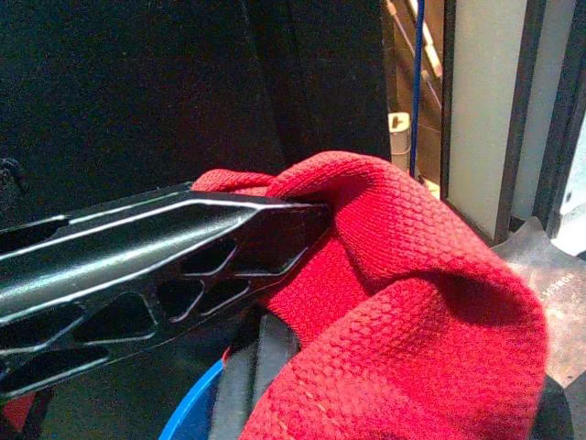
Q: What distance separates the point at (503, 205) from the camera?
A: ~92.9 cm
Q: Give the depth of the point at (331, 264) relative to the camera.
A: ~8.7 cm
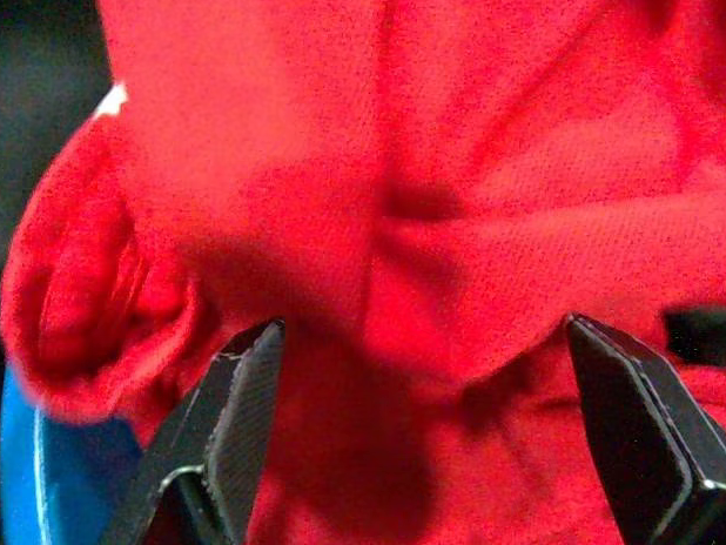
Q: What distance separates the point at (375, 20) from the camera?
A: ~8.6 cm
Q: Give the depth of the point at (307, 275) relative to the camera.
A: ~10.1 cm
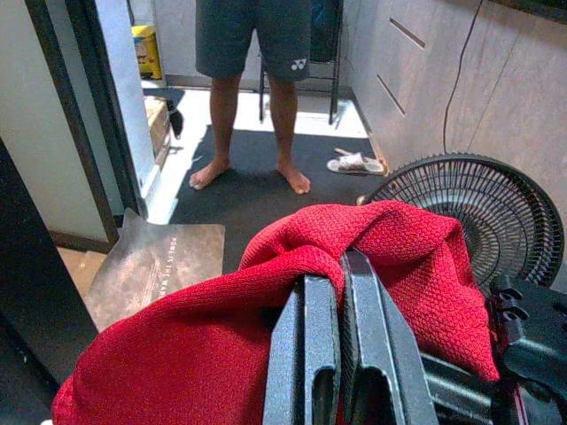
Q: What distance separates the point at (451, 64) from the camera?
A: ~104.3 cm
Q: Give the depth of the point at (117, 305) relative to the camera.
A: ~95.1 cm
